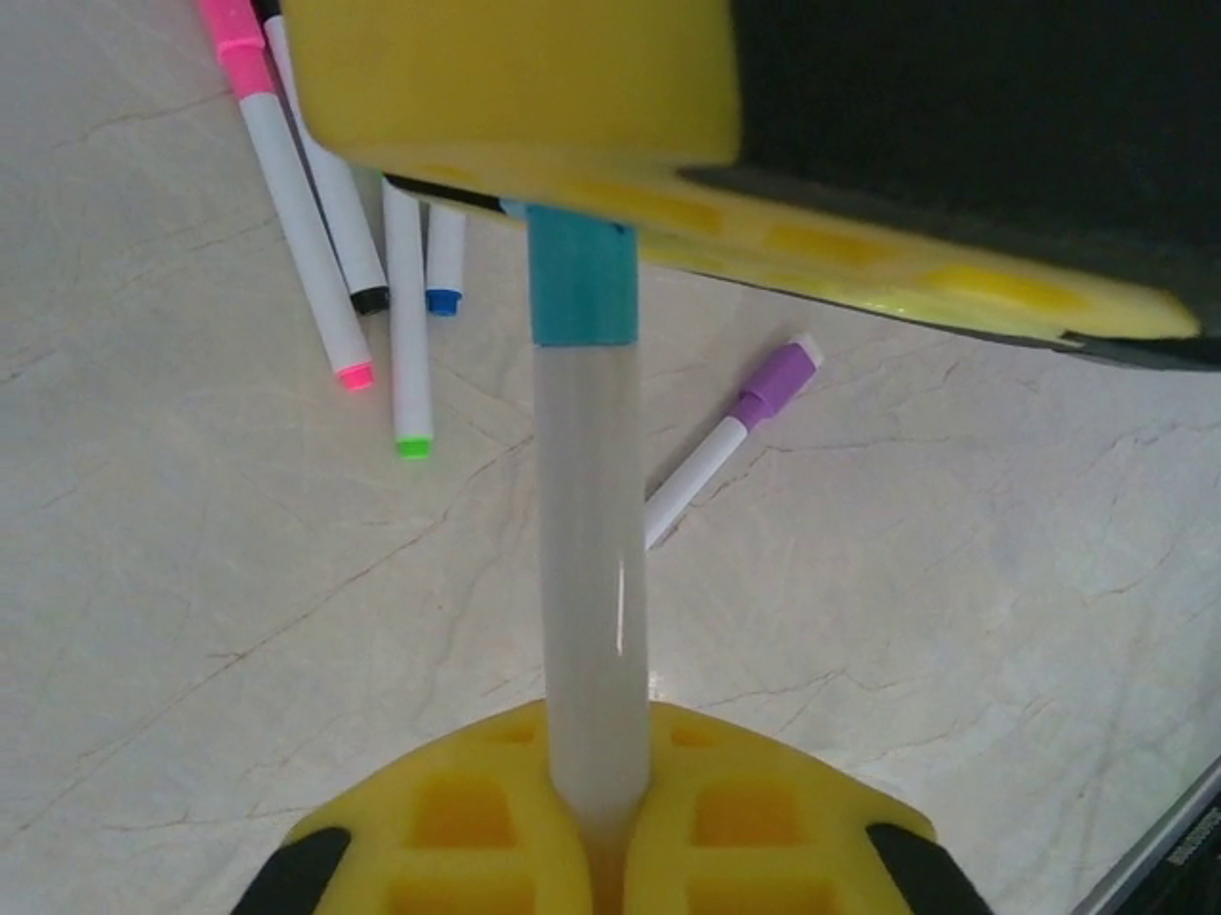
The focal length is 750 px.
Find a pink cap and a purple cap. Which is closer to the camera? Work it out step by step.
Pink cap: pixel (243, 67), depth ≈ 17.4 cm
Purple cap: pixel (790, 366), depth ≈ 24.6 cm
Compare the depths: 17.4 < 24.6
Answer: pink cap
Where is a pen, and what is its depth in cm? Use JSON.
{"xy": [363, 271], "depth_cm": 18.6}
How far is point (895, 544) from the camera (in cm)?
27.9
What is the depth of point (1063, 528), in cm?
32.4
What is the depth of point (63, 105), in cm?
16.6
